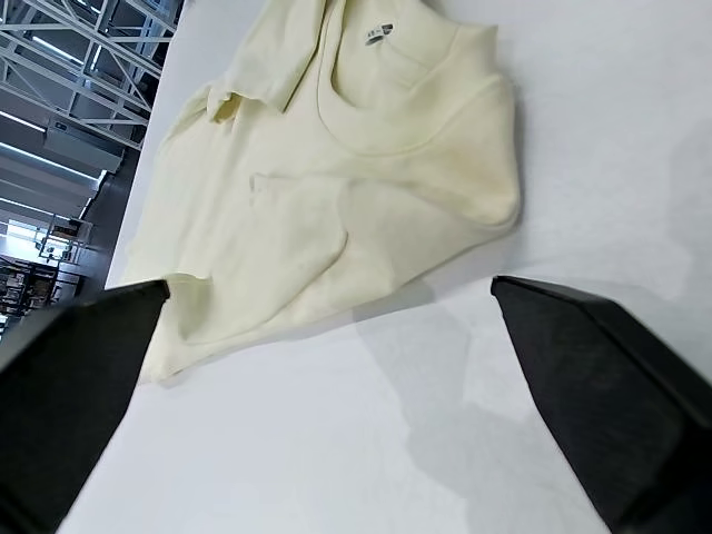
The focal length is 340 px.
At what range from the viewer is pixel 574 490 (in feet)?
0.29

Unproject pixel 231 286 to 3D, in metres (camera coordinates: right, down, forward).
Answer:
(-0.084, 0.003, 0.230)

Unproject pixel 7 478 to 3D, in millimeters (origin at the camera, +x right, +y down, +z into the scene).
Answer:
(-52, 29, 48)

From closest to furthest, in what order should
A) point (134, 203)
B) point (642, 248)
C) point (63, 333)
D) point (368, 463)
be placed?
point (63, 333), point (642, 248), point (368, 463), point (134, 203)

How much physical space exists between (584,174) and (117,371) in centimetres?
14.2

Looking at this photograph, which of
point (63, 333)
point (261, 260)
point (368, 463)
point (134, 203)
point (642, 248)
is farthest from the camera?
point (134, 203)

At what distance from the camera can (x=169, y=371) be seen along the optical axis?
0.912 ft

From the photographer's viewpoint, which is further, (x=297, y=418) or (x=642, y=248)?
(x=297, y=418)

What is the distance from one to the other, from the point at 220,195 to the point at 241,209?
54 millimetres

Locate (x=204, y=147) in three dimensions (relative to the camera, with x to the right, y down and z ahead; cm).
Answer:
(-16.6, -14.9, 37.1)

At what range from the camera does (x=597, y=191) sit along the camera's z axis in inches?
4.06

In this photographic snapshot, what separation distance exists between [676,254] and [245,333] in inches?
7.73

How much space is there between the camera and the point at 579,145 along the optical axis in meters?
0.11

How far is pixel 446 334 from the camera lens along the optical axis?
0.12 metres

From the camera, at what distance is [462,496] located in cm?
10.8

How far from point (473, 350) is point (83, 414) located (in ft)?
0.35

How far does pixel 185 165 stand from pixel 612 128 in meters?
0.41

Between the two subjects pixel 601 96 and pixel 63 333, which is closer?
pixel 63 333

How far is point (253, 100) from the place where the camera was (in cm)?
29.0

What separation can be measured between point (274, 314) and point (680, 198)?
168 millimetres

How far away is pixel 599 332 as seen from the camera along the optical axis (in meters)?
0.06

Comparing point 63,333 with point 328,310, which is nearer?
point 63,333

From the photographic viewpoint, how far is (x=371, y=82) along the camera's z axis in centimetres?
18.7
